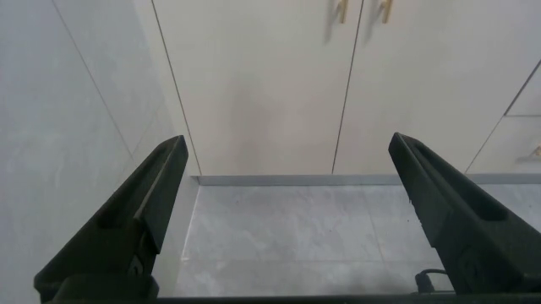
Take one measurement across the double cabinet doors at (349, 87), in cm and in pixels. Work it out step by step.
Actual size ≈ 76.1 cm
Edges: (177, 87), (519, 87)
Apparent size = 519 - 177 = 342 px
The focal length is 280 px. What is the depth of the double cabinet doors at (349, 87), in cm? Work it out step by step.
Depth = focal length * actual size / apparent size = 280 * 76.1 / 342 = 62.3 cm
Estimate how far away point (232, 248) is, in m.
0.781
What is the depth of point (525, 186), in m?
0.901
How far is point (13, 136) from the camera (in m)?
0.276
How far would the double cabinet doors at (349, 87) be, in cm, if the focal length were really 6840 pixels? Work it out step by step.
Depth = focal length * actual size / apparent size = 6840 * 76.1 / 342 = 1522.0 cm
